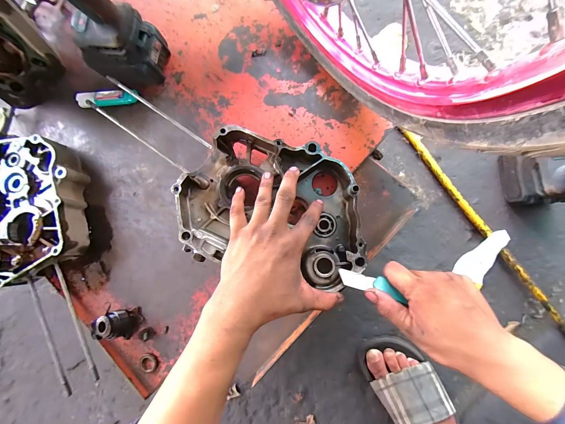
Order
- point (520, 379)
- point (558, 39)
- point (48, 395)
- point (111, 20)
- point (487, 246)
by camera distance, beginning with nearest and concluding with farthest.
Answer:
point (558, 39) → point (520, 379) → point (111, 20) → point (487, 246) → point (48, 395)

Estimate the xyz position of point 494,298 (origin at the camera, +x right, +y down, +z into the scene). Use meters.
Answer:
(0.391, 0.159, 0.441)

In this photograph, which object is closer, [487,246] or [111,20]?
[111,20]

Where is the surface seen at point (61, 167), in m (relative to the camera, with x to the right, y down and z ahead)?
(-0.342, -0.069, 0.368)

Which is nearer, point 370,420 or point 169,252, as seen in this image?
point 169,252

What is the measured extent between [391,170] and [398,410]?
42.5cm

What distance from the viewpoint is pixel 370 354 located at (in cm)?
44.4

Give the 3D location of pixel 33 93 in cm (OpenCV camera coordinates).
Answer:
(-38.6, -18.3, 36.8)

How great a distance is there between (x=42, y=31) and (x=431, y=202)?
820mm

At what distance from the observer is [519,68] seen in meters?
0.137

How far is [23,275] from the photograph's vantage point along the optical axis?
346mm

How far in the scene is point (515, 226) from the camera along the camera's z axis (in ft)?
1.466

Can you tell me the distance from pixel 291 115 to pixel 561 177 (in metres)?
0.419

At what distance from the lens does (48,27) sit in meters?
0.450

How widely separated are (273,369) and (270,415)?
0.294ft

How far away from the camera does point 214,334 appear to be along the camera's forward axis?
0.219 meters

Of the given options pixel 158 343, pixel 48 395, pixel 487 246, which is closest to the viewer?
pixel 158 343

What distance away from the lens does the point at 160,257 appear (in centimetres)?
37.2

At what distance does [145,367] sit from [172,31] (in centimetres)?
54.3

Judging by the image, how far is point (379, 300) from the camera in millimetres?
263

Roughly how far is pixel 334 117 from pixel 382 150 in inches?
7.64

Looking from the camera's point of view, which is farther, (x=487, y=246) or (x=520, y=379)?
(x=487, y=246)

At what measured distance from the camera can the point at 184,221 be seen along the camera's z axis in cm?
29.6
